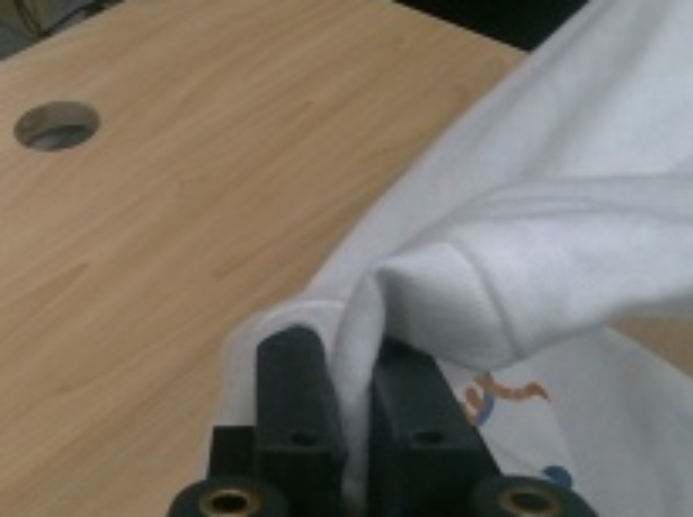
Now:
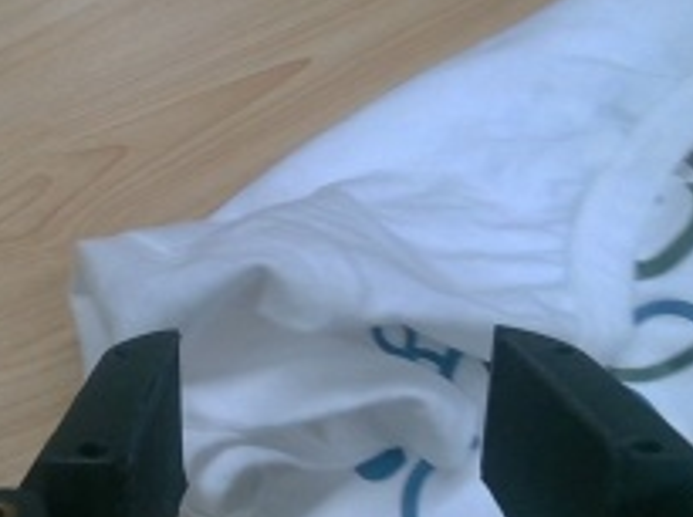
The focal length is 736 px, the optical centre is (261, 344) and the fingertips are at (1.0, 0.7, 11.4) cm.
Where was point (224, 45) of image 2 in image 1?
[27, 263]
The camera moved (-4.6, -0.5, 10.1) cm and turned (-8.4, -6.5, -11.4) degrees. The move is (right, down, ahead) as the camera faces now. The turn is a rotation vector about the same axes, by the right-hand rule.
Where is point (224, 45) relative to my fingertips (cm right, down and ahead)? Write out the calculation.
Match in image 1: (27, 263)
Lens distortion: small
With the camera's turn undone = (27, 263) rotated by (8.4, 6.5, 11.4) degrees = (141, 118)
Shift in x = 141 - 224 = -83 px
Pixels from centre = 141 - 261 = -120 px
Depth = (focal length * move right - pixels from centre * move ahead) / shift = (736 * (-4.6) - (-120) * 10.1) / (-83) = (-3385.6 - (-1212)) / (-83) = -2173.6 / (-83) = 26.2 cm
Right of the camera = (x - centre x) * depth / focal length = (224 - 261) * 26.2 / 736 = -1.3 cm
Down from the camera = (y - centre y) * depth / focal length = (45 - 344) * 26.2 / 736 = -10.6 cm
Offset = (right, down, depth) - fingertips = (-1.3, -10.6, 26.2) - (1.0, 0.7, 11.4) = (-2.3, -11.3, 14.8) cm
Between the fingers? no
